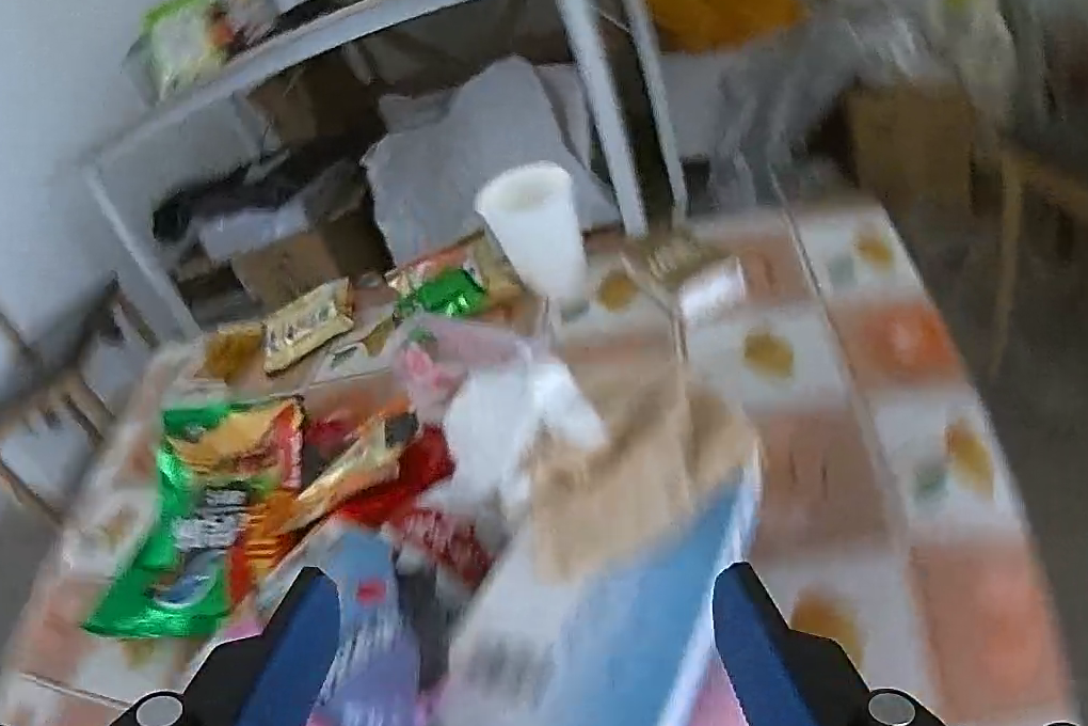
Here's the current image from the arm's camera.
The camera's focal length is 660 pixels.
Question: Seen in the photo, is the small packet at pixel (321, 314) positioned left or right of the white paper cup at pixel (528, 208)?
Answer: left

Question: Do you think the white paper cup is too wide for the gripper fingers if they open to 0.026 meters?
Answer: Yes.

